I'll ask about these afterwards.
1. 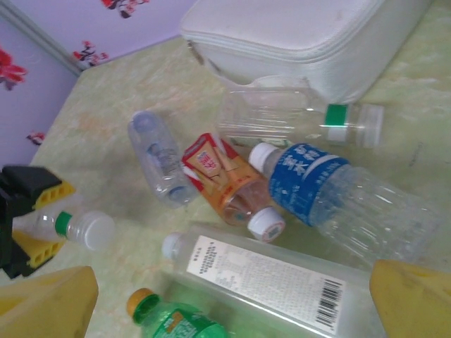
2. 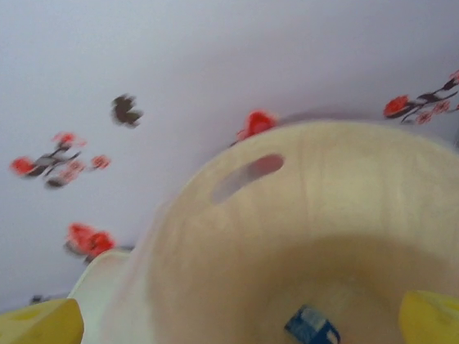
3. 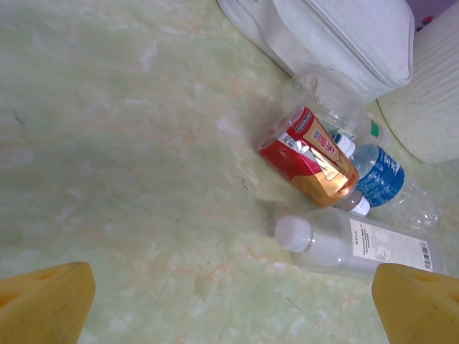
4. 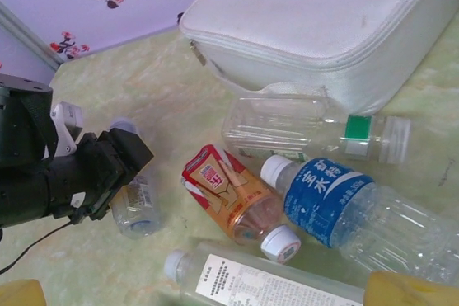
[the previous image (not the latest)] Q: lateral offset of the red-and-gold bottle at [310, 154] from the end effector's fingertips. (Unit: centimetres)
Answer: right 7.1 cm
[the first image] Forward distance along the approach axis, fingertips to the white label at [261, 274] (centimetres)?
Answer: about 8.3 cm
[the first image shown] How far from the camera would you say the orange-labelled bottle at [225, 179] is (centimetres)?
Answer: about 26.2 cm
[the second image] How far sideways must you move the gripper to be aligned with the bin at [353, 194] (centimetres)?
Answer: right 13.2 cm
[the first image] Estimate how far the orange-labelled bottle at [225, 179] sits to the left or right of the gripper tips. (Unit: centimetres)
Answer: left 0.3 cm
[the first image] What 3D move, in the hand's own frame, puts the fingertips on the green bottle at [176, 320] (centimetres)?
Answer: left 4.4 cm, down 13.4 cm and forward 8.2 cm
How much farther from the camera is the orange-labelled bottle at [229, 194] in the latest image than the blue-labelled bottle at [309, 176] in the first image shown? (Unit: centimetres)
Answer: 7.1 cm
